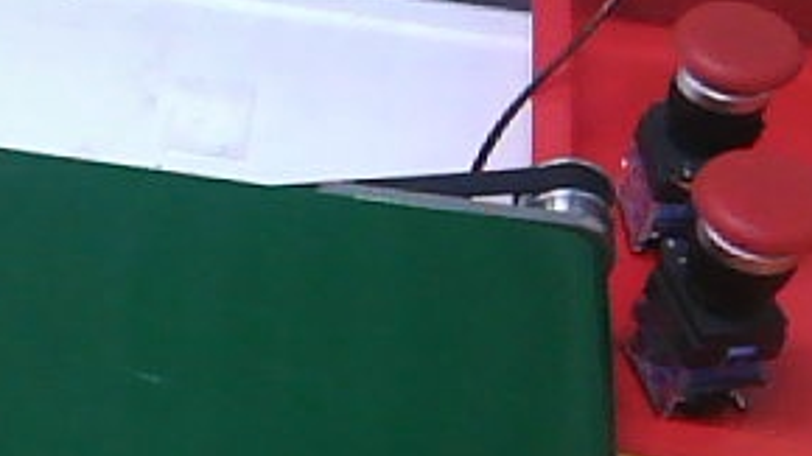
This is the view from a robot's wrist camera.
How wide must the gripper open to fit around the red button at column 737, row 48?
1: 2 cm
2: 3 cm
2

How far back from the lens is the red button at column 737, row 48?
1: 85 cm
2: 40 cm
2

